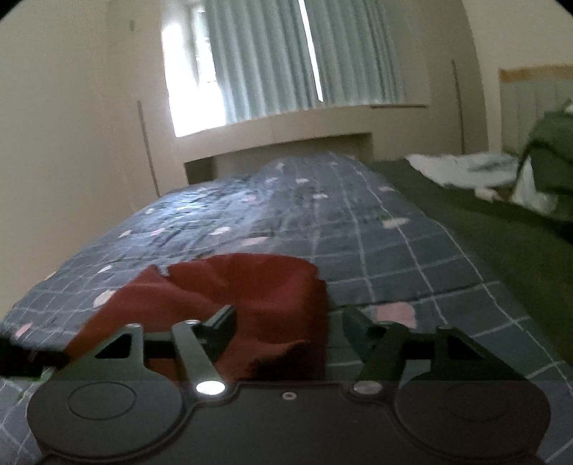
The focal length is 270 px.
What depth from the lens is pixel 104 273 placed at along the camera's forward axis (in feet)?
1.53

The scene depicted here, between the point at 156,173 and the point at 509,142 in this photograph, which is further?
the point at 156,173

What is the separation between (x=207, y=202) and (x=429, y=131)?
1.65 m

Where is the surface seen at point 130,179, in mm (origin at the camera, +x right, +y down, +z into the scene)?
(-1302, -543, 1851)

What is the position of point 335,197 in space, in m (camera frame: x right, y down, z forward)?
(0.109, -0.121, 0.647)

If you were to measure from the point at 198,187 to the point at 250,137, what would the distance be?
684 mm

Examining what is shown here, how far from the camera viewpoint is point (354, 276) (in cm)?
31.7

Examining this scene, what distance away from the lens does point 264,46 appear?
1816 mm

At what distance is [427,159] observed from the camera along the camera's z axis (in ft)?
3.31

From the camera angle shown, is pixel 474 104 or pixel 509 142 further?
pixel 474 104

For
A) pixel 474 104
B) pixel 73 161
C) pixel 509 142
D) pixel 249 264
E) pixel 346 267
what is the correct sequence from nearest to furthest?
pixel 249 264 < pixel 346 267 < pixel 509 142 < pixel 73 161 < pixel 474 104

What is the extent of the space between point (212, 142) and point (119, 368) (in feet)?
6.36

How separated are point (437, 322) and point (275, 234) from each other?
0.33 meters

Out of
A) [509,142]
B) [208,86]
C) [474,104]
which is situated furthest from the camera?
[208,86]

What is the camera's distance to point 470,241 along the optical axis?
40.1cm

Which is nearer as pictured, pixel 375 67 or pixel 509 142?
pixel 509 142

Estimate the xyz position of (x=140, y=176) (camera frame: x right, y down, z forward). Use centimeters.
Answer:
(-118.9, -55.9, 183.9)

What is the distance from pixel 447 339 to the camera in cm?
7.9

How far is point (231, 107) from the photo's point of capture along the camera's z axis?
205.9 cm

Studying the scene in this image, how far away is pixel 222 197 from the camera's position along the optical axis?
0.93 m

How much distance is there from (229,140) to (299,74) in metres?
0.88

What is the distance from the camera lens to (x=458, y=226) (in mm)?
465

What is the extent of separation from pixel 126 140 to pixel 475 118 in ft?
9.01
